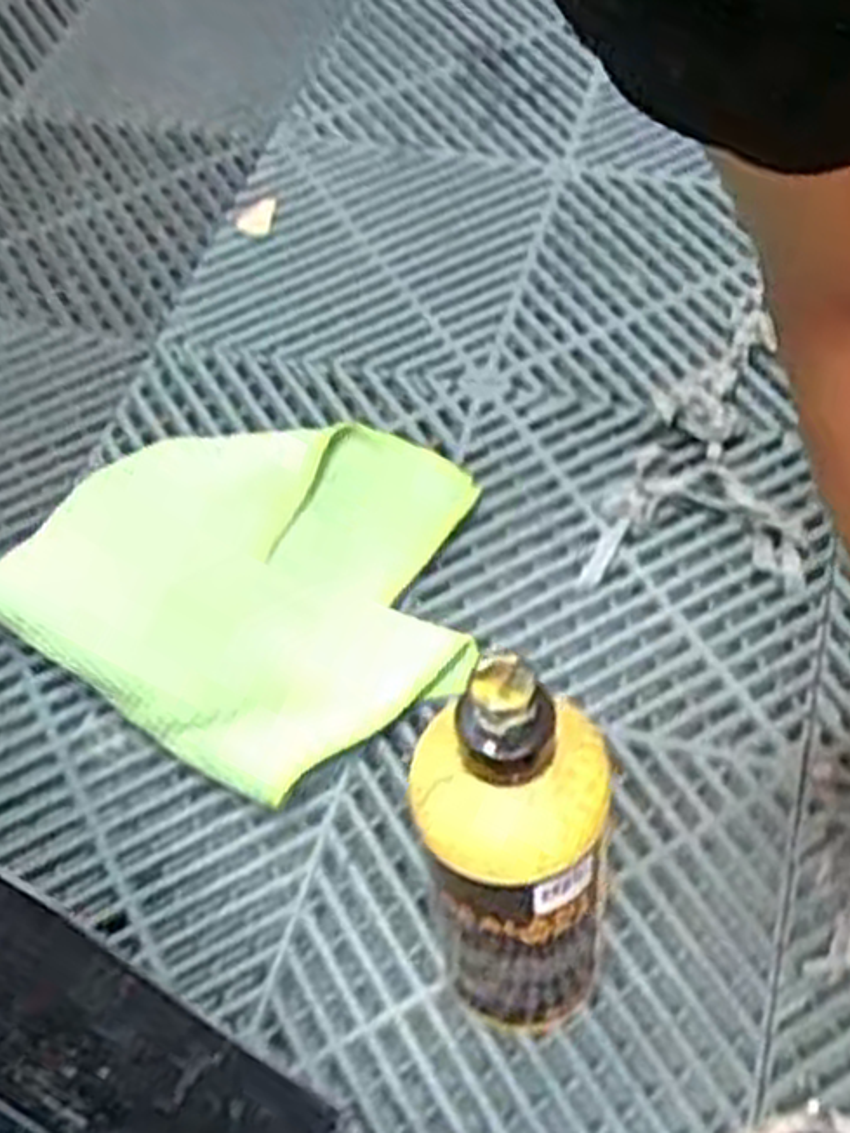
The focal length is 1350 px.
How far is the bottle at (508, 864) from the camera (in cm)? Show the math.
Edge pixels: (508, 651), (508, 1029)
True size ≈ 13.0 cm
Apparent size = 1029 - 651 = 378 px
Depth = focal length · true size / apparent size = 1350 · 13.0 / 378 = 46.4 cm
